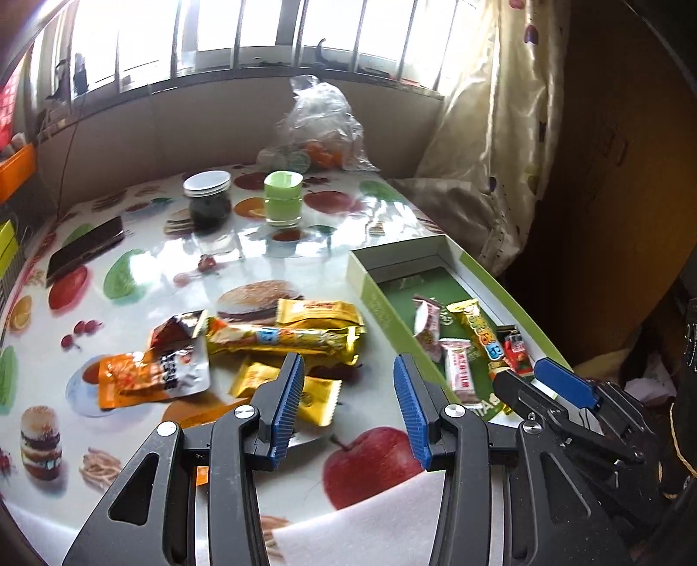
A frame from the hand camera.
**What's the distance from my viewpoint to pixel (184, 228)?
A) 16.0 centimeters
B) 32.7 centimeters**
B

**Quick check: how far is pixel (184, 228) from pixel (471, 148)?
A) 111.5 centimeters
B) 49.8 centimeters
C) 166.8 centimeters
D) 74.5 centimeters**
D

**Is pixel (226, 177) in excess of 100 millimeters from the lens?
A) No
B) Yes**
B

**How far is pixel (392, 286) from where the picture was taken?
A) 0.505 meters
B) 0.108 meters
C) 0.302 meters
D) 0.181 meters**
C

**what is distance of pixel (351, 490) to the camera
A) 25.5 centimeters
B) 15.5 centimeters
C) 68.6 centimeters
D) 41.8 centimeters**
B

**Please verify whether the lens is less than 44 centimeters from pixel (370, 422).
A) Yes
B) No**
A

